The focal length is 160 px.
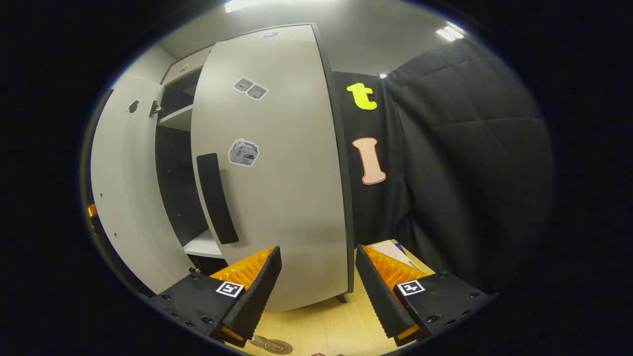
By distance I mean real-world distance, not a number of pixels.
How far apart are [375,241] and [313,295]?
0.757 metres

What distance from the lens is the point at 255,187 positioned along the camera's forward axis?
0.248 m

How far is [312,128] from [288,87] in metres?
0.104

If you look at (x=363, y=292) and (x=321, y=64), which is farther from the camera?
(x=363, y=292)

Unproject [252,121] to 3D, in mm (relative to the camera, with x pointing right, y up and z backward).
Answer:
(-108, 114, -231)

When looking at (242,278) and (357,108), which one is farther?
(357,108)

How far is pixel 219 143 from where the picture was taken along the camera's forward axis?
21.5 cm

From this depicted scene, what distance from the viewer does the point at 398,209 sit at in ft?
3.070

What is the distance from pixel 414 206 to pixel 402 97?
33.46 inches

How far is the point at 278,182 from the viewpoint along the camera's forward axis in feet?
0.857

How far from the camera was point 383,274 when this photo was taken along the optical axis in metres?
0.087

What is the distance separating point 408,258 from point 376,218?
463 mm

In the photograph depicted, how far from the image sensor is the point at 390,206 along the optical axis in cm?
94.8

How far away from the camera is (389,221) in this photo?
37.37 inches

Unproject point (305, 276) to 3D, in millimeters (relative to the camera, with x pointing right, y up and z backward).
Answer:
(-28, -245, -300)

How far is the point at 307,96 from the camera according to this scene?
0.254 metres

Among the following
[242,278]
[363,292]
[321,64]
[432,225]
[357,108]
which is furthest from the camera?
[357,108]

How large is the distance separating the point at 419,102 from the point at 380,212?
33.02 inches

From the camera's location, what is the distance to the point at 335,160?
289 millimetres

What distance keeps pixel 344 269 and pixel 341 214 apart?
0.576ft

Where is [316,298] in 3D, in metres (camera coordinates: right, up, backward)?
(-0.004, -0.361, -0.320)

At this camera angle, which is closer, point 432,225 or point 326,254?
point 326,254

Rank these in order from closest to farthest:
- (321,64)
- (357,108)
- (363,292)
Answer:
1. (321,64)
2. (363,292)
3. (357,108)
